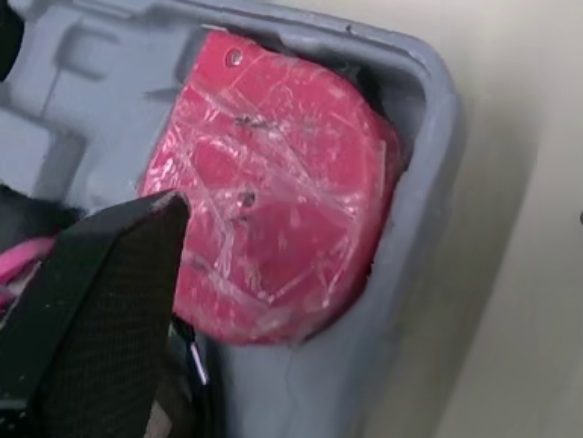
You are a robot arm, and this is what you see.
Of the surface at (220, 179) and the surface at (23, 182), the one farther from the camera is the surface at (23, 182).
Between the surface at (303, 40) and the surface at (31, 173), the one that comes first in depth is the surface at (303, 40).
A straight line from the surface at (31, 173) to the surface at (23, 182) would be 0.3cm long.
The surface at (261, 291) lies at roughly 12.0cm from the camera.
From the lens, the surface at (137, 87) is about 17.1cm away.
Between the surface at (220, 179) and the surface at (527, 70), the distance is 7.0cm.
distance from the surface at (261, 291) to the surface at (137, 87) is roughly 8.2cm
